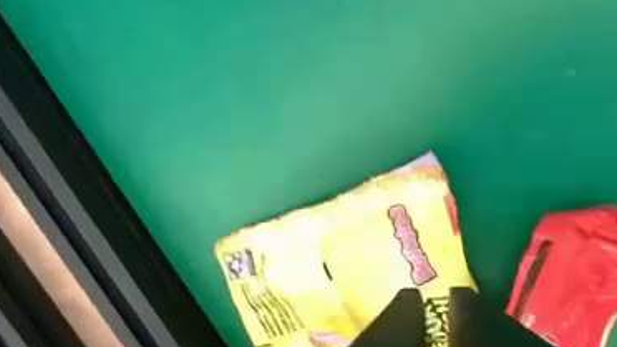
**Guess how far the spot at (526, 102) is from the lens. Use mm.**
148 millimeters, roughly.

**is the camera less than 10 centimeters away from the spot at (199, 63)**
No.

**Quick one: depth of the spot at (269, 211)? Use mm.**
Around 177 millimeters.

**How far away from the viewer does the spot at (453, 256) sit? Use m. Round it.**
About 0.15 meters from the camera.

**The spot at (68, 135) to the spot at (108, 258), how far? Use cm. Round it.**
roughly 4 centimeters

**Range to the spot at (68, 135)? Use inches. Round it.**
7 inches.

